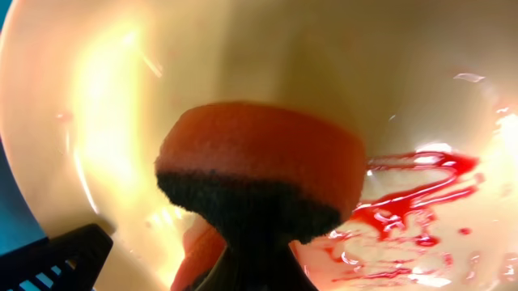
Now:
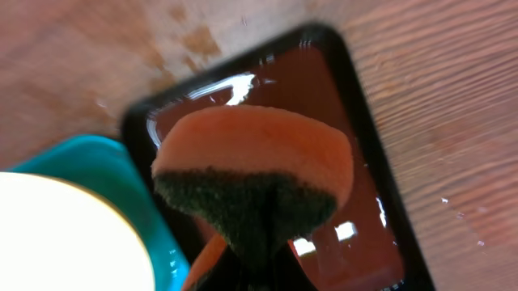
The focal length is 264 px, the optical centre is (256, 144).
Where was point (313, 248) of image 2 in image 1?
out of view
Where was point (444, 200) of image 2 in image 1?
out of view
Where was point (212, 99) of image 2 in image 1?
out of view
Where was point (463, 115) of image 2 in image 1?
out of view
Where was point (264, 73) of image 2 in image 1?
out of view
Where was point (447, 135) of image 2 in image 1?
out of view
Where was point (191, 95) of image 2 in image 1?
out of view
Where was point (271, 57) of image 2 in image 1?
out of view
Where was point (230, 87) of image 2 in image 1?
out of view
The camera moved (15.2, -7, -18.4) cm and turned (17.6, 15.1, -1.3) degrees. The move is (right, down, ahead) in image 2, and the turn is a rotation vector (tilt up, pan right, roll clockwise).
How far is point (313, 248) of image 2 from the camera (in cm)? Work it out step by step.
Same point in image 1: out of view, so can't triangulate
Estimated depth ≈ 26.0 cm
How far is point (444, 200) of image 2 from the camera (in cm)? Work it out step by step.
Same point in image 1: out of view, so can't triangulate
Estimated depth ≈ 25.0 cm
